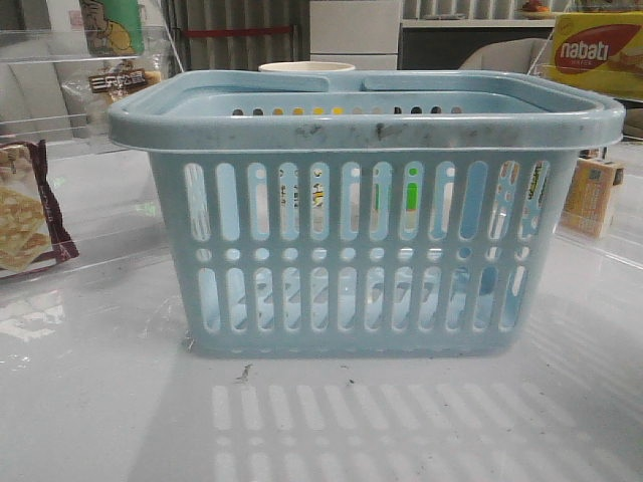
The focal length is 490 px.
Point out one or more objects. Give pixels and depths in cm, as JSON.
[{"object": "packaged bread clear wrapper", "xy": [90, 86], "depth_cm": 54.9}, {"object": "yellow paper popcorn cup", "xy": [295, 65], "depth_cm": 68.0}, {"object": "yellow Nabati wafer box", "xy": [603, 51], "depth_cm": 58.3}, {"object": "green yellow cartoon snack bag", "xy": [113, 28], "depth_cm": 58.6}, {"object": "small yellow snack box", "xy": [584, 208], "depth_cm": 54.3}, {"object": "beige armchair", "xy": [526, 55], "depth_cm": 162.9}]
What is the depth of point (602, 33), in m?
0.579
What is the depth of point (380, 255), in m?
0.326
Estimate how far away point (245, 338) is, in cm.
35.7
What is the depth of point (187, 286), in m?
0.341
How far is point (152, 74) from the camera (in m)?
0.570
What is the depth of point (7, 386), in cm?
34.3
